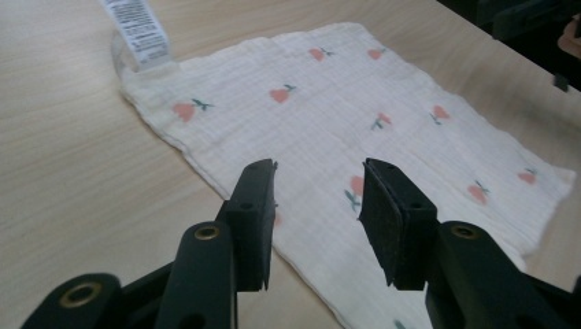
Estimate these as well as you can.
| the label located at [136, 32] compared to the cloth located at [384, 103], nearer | the label |
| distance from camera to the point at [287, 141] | 22 centimetres |
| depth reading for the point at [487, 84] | 37 centimetres |
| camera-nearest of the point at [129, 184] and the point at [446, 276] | the point at [446, 276] |
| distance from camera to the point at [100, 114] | 19 centimetres |
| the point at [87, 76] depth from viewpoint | 21 centimetres |
